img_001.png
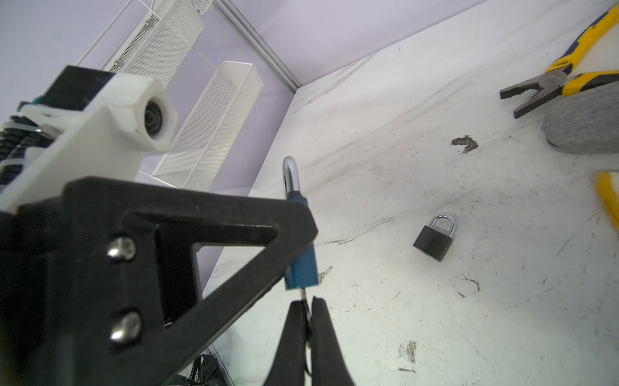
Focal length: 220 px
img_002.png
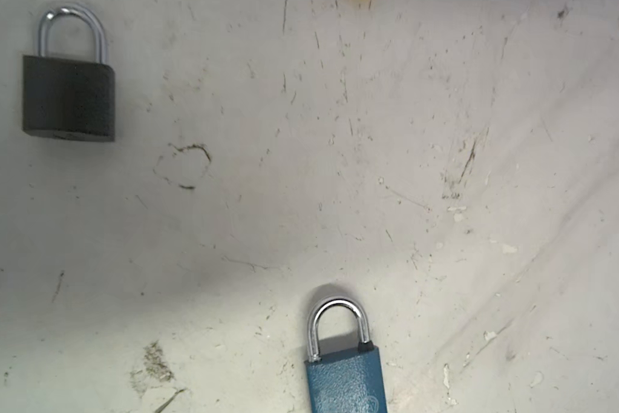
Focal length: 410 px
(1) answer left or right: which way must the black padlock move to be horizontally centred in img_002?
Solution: right
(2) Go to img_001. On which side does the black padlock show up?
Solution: right
